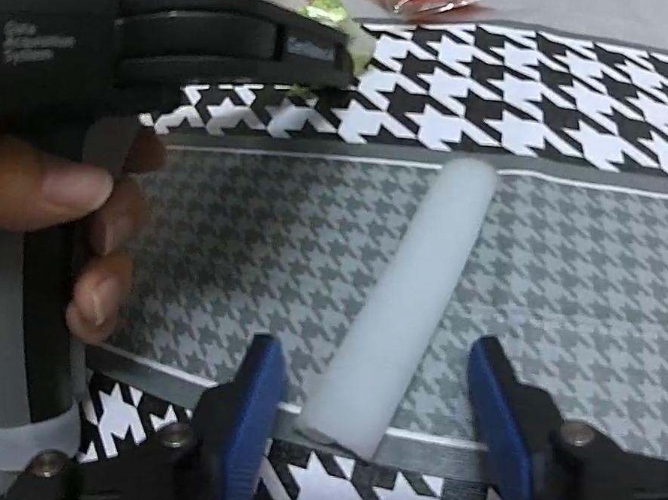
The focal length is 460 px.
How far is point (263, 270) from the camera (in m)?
0.160
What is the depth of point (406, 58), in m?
0.240
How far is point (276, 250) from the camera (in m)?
0.165
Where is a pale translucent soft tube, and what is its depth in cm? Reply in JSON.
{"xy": [359, 392], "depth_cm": 11.7}
